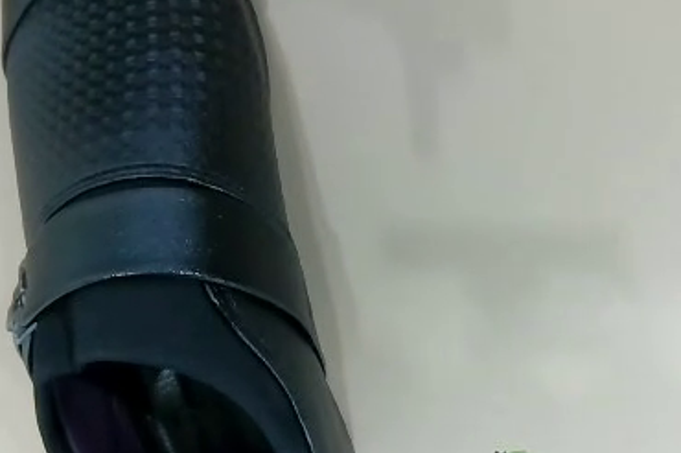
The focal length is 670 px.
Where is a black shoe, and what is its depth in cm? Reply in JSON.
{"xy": [162, 319], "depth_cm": 13.2}
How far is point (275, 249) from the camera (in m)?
0.162
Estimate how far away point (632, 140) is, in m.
0.209
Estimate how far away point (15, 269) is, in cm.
24.1
